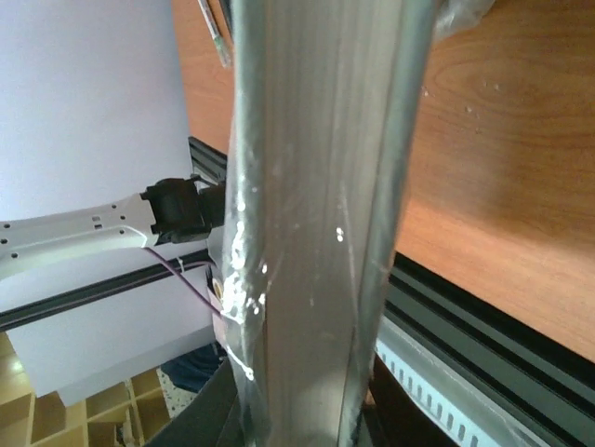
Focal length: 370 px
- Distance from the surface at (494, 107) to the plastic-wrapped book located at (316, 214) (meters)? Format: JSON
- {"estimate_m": 0.182}
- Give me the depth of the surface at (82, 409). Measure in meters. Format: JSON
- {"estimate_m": 3.480}
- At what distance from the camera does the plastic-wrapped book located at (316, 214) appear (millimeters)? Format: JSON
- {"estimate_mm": 63}
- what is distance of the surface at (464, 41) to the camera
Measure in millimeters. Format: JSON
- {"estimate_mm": 203}
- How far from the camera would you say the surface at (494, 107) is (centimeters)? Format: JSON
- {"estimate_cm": 19.9}
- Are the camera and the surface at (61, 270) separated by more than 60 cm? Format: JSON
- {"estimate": true}
